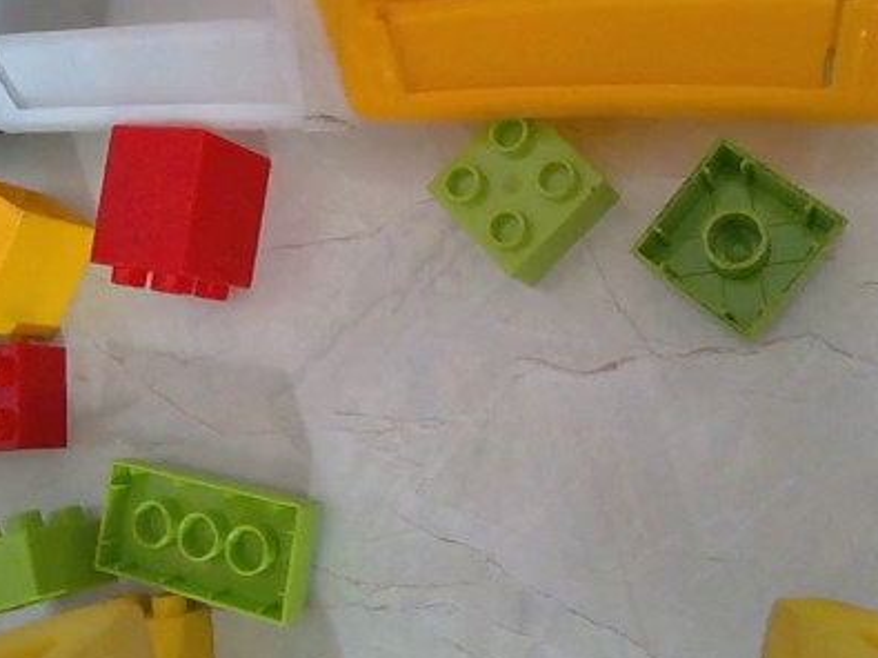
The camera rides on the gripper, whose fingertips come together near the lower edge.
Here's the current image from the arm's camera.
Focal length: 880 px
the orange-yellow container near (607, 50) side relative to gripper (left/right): right
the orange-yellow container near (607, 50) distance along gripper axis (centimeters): 12
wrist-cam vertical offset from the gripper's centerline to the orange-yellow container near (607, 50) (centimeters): 4 up
